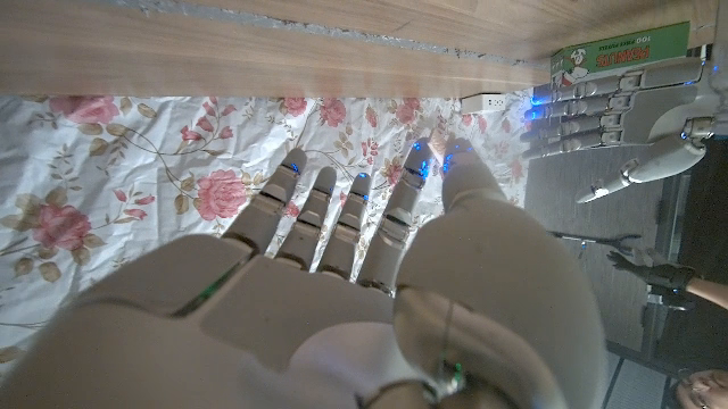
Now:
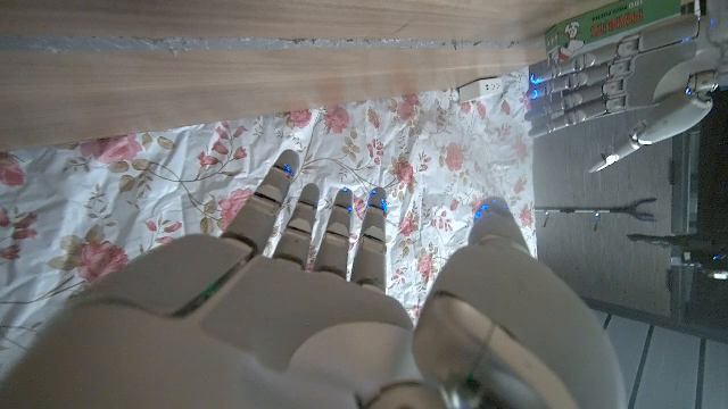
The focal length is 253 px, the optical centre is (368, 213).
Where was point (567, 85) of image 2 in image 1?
[565, 112]
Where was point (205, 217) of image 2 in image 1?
[181, 194]
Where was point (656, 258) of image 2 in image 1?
[634, 293]
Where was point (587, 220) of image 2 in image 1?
[573, 248]
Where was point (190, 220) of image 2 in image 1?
[164, 195]
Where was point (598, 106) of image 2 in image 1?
[594, 137]
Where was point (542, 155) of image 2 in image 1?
[536, 177]
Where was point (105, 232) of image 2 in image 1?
[68, 195]
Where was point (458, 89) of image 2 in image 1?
[461, 100]
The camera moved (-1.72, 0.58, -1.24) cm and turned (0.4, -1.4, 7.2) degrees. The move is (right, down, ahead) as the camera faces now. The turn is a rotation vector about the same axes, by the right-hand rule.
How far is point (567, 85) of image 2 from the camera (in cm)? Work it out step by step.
In image 1: (565, 112)
Lens distortion: small, but non-square pixels can throw off triangulation
Depth ≈ 36.8 cm
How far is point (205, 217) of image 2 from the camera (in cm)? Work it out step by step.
In image 1: (181, 194)
Lens distortion: small
Without the rotation = (181, 194) rotated by (-0.4, 1.4, -7.2) degrees = (190, 219)
Shift in x = 190 - 205 = -15 px
Pixels from centre = 190 - 368 = -178 px
Depth = (focal length · move right - pixels from centre · move ahead) / shift = (253 · (-1.72) - (-178) · (-1.24)) / (-15) = (-435.16 - 220.72) / (-15) = -655.88 / (-15) = 43.7 cm
